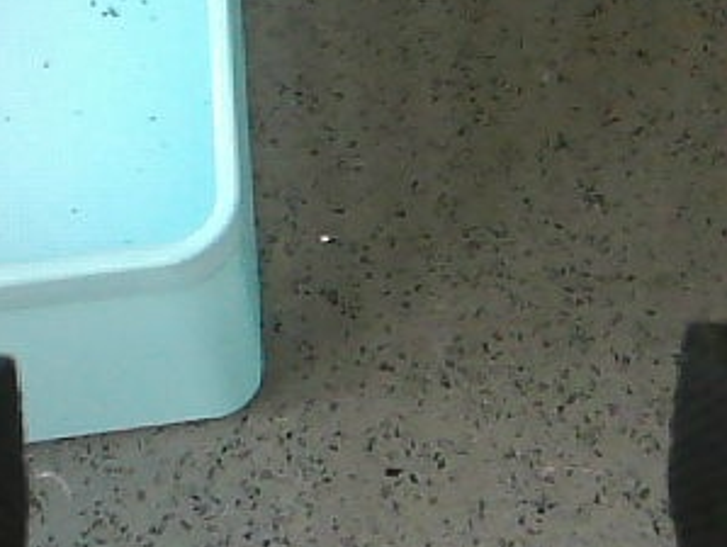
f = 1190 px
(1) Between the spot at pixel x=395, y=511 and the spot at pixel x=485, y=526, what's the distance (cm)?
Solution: approx. 2.2 centimeters
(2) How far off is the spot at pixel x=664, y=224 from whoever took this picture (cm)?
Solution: approx. 33.7 centimeters
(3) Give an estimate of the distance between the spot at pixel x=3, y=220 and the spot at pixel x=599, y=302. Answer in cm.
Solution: approx. 17.3 centimeters
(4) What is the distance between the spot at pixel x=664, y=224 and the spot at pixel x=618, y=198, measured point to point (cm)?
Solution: approx. 1.5 centimeters
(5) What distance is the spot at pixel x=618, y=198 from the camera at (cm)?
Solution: approx. 34.2 centimeters
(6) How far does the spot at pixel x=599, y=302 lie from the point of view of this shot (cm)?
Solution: approx. 32.8 centimeters
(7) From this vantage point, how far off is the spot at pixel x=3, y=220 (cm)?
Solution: approx. 35.2 centimeters
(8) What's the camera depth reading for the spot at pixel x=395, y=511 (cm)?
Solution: approx. 30.7 centimeters
